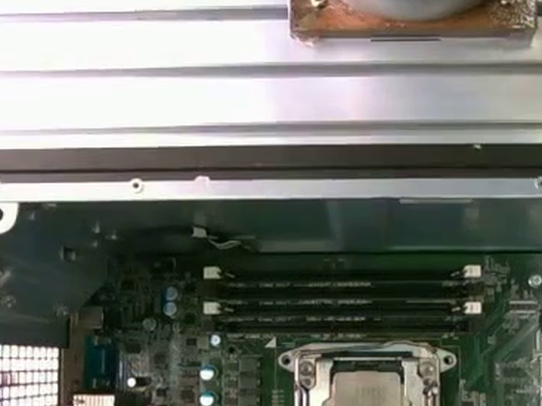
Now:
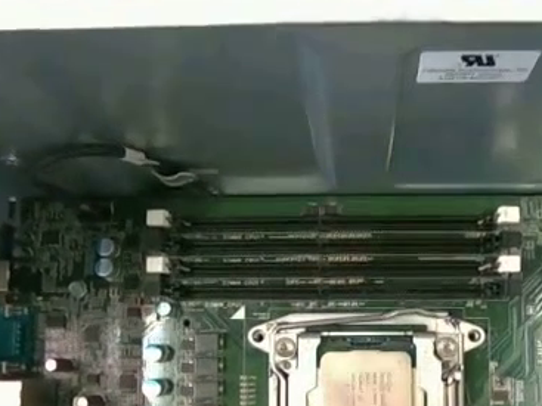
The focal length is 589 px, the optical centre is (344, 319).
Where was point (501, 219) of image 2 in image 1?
[467, 274]
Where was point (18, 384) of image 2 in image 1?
[112, 397]
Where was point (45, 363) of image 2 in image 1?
[126, 381]
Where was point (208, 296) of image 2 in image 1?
[248, 329]
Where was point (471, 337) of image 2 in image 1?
[446, 361]
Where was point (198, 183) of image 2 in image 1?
[241, 246]
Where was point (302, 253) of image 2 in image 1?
[319, 298]
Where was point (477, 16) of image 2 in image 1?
[430, 195]
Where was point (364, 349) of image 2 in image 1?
[365, 370]
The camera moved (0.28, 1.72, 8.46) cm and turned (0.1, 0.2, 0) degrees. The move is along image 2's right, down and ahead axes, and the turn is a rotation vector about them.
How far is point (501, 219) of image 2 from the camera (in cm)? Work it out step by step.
In image 1: (467, 274)
Lens distortion: small
Corrected for the turn = (467, 274) rotated by (-0.1, -0.2, 0) degrees = (465, 275)
Shift in y = 275 - 219 = 56 px
Pixels from centre = 275 - 319 = -44 px
Depth = (focal length · move down - pixels from centre · move ahead) / shift = (589 · 1.72 - (-44) · 8.46) / 56 = (1013.08 - (-372.24)) / 56 = 1385.32 / 56 = 24.7 cm
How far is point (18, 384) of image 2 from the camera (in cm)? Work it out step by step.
In image 1: (112, 397)
Lens distortion: small
Corrected for the turn = (112, 397) rotated by (-0.1, -0.2, 0) degrees = (110, 398)
Shift in x = 110 - 18 = 92 px
Pixels from centre = 110 - 344 = -234 px
Depth = (focal length · move right - pixels from centre · move ahead) / shift = (589 · 0.28 - (-234) · 8.46) / 92 = (164.92 - (-1979.64)) / 92 = 2144.56 / 92 = 23.3 cm
